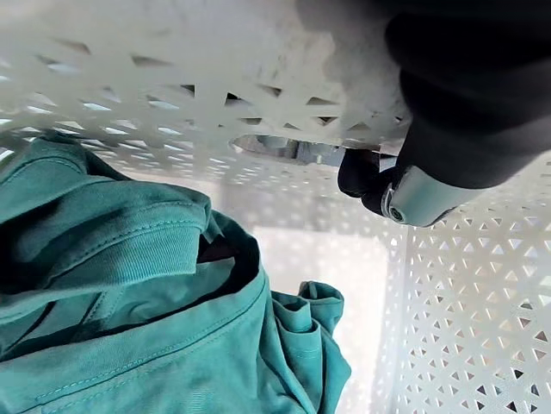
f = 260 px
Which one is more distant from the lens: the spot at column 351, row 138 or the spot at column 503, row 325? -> My answer is the spot at column 503, row 325.
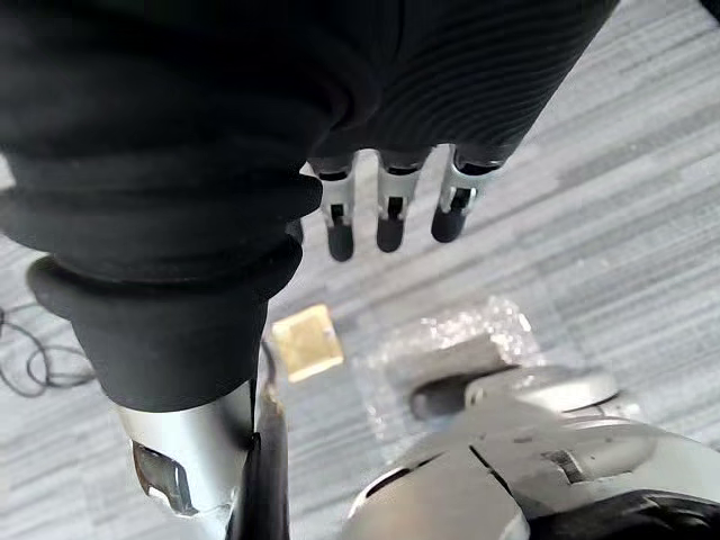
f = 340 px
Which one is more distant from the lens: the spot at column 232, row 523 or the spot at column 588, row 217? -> My answer is the spot at column 588, row 217.
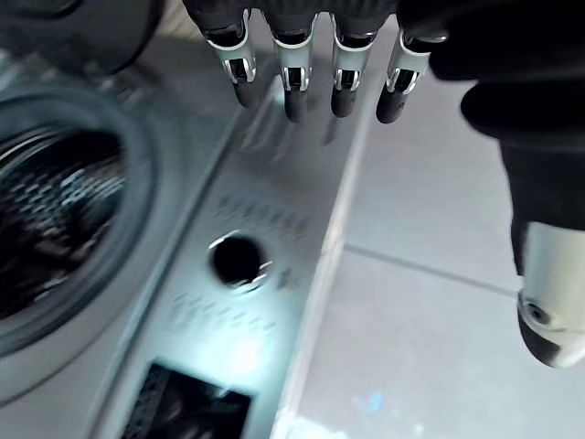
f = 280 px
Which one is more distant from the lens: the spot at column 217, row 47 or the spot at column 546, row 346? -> My answer is the spot at column 217, row 47.
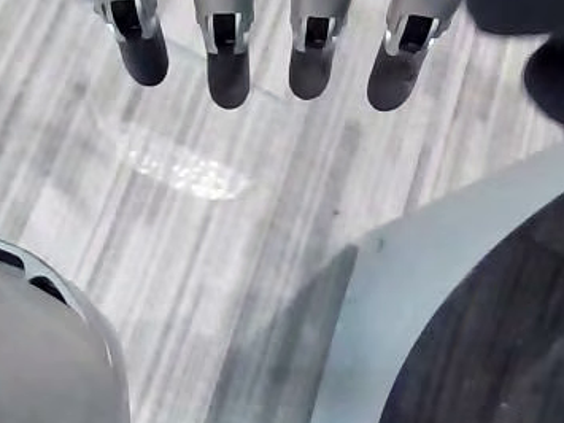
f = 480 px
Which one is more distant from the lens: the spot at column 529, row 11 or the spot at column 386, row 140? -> My answer is the spot at column 386, row 140.
